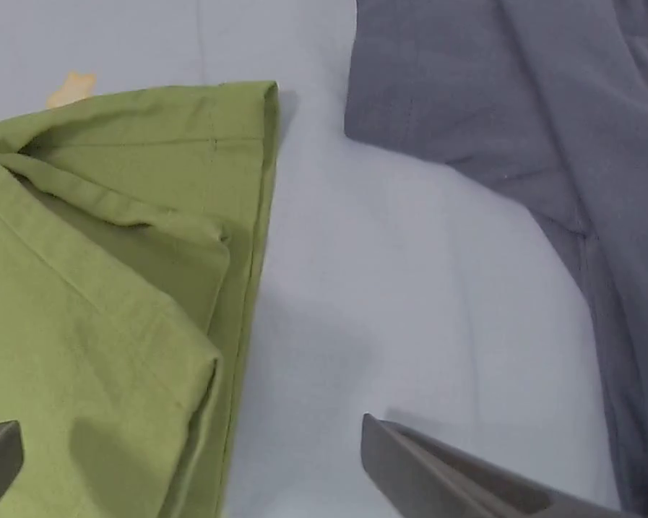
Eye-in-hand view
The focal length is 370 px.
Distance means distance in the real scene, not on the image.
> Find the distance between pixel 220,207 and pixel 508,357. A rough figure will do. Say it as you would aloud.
eleven centimetres
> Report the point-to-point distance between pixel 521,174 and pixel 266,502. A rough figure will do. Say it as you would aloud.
thirteen centimetres
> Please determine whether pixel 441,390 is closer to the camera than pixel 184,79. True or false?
true
